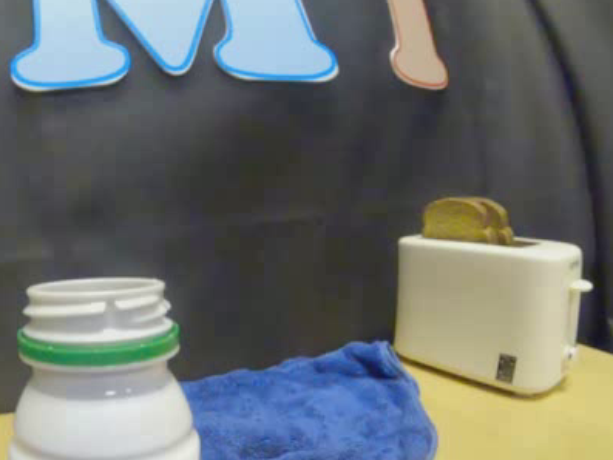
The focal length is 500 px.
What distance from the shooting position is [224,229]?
520 millimetres

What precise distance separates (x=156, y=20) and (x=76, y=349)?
1.632 ft

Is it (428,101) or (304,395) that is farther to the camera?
(428,101)

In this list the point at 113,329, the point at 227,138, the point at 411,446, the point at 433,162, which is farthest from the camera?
the point at 433,162

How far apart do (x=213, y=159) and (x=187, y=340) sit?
220 millimetres

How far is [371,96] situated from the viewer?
653 millimetres

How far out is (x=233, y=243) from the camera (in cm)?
52.7

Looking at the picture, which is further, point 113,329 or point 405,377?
point 405,377

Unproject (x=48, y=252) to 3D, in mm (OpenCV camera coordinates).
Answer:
(-242, 21, 415)

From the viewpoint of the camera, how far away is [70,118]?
0.428m

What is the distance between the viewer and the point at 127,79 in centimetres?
46.0

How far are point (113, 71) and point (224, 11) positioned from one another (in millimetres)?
169

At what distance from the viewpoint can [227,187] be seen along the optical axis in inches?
20.58

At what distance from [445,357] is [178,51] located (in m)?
0.491

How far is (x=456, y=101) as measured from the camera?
77.2 cm

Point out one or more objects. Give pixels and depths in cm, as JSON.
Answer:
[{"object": "blue towel", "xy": [317, 420], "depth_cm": 40.4}, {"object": "white toaster", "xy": [491, 312], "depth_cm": 51.3}]

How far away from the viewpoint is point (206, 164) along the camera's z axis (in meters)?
0.508

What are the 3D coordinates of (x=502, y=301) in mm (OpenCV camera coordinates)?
(221, 73, 502)
